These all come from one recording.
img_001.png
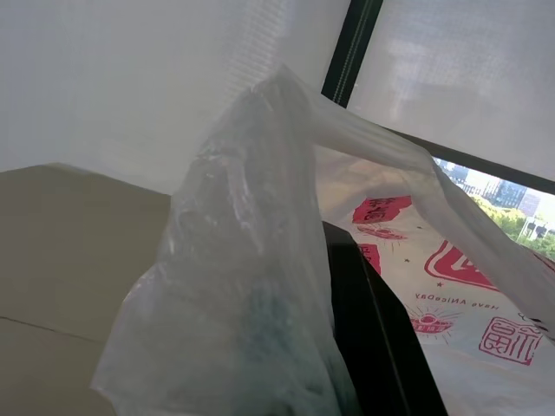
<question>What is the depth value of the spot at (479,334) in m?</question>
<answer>0.142 metres</answer>
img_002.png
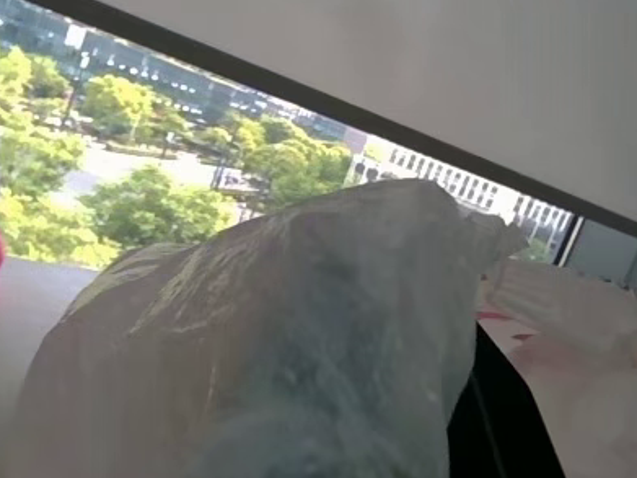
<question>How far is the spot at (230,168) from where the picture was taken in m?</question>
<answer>0.941 metres</answer>
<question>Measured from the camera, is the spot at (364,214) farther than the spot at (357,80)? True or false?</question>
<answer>False</answer>
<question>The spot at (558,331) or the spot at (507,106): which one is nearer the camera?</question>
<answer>The spot at (558,331)</answer>
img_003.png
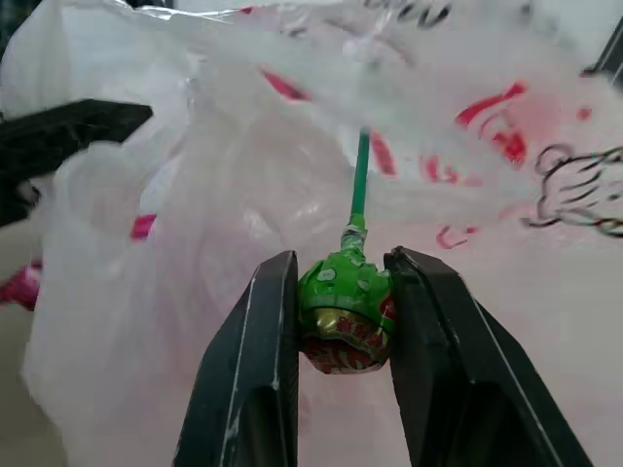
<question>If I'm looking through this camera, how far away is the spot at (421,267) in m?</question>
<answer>0.079 metres</answer>
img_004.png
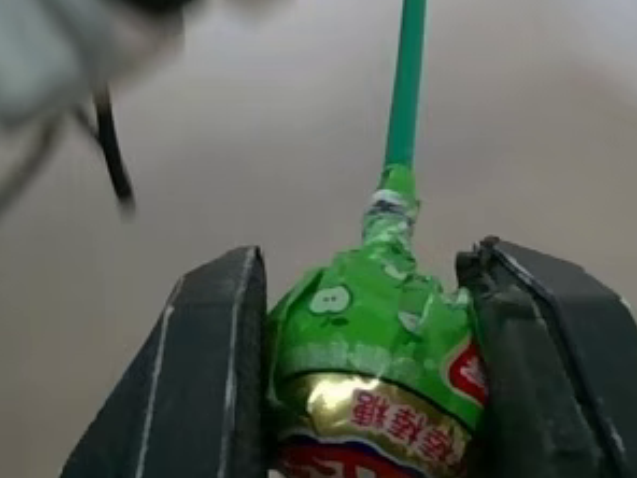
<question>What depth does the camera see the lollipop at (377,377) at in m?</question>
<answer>0.078 metres</answer>
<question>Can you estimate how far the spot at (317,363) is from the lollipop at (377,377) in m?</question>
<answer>0.006 metres</answer>
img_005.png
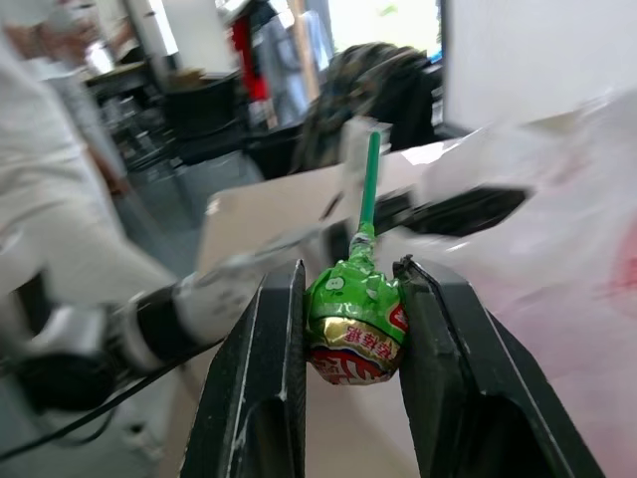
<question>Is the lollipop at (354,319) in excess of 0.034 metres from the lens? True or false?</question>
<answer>True</answer>
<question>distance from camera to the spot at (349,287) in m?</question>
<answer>0.082 metres</answer>
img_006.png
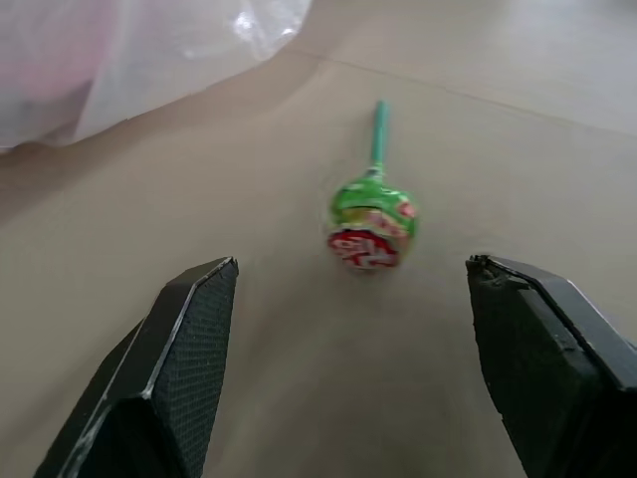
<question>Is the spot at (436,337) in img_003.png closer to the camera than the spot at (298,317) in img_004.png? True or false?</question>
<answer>True</answer>
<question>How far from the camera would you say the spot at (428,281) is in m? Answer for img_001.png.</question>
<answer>0.143 metres</answer>
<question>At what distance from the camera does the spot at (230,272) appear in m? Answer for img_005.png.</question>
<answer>0.283 metres</answer>
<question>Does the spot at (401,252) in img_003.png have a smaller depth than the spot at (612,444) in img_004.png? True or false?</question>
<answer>False</answer>
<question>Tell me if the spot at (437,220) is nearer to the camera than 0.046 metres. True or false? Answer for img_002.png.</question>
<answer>False</answer>
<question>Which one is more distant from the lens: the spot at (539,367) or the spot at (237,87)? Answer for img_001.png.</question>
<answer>The spot at (237,87)</answer>
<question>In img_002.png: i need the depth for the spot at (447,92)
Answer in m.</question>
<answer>0.970 metres</answer>
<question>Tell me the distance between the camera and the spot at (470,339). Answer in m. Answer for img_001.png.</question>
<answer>0.143 metres</answer>
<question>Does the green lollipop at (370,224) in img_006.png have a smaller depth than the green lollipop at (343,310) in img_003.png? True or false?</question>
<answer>False</answer>
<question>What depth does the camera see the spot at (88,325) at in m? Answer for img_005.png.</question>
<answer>0.286 metres</answer>
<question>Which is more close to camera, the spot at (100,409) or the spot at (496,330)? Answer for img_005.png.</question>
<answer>The spot at (496,330)</answer>
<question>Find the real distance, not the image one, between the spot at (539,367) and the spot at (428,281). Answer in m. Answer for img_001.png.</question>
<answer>0.052 metres</answer>
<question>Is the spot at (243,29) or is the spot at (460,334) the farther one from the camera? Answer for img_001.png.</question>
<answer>The spot at (243,29)</answer>
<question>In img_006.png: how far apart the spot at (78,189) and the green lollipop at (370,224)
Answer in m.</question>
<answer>0.112 metres</answer>
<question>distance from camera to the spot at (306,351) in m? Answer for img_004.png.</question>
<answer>0.081 metres</answer>
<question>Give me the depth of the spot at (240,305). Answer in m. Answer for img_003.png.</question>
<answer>0.072 metres</answer>
